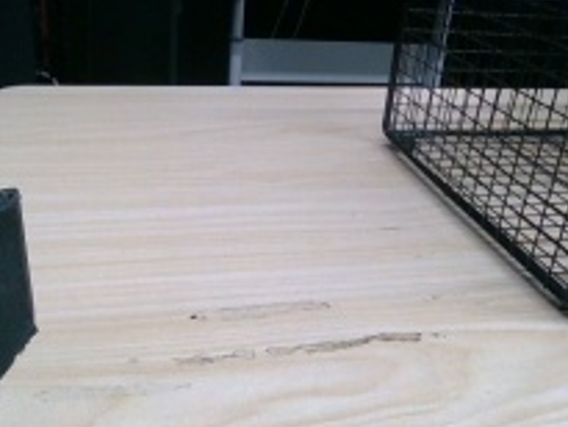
At what distance from the camera does the surface at [508, 414] appear?
=> ~207 millimetres.
Check which of the surface at [54, 76] and the surface at [29, 54] is farther from the camera.
=> The surface at [54, 76].
depth of the surface at [6, 54]
=> ~1417 millimetres.
Which is the far one, the surface at [408, 137] or the surface at [76, 231]?
=> The surface at [408, 137].
Distance from the surface at [29, 54] to the surface at [1, 303]?
=> ~1533 millimetres.
How far away from the viewer does the surface at [1, 303] sit?
=> ~78 millimetres.
